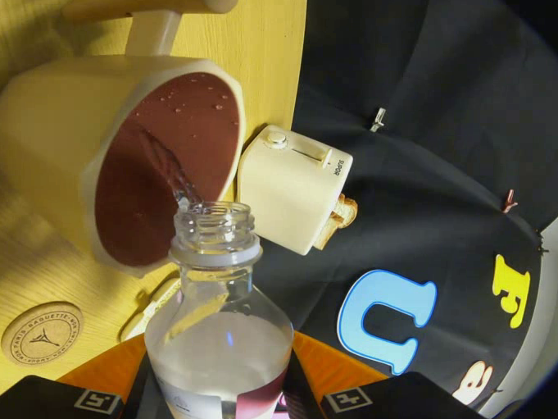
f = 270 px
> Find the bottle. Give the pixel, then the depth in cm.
column 218, row 322, 8.7 centimeters
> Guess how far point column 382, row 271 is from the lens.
70.9 centimeters
